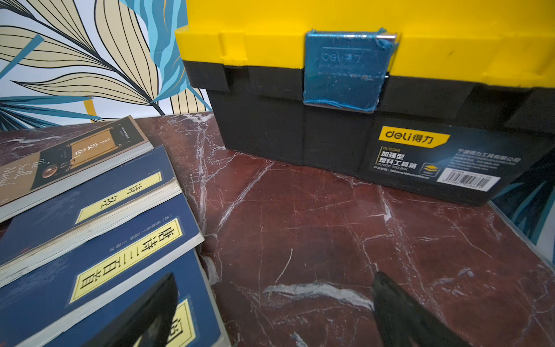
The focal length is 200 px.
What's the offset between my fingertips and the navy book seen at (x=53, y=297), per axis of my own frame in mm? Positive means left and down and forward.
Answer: (187, 76, 39)
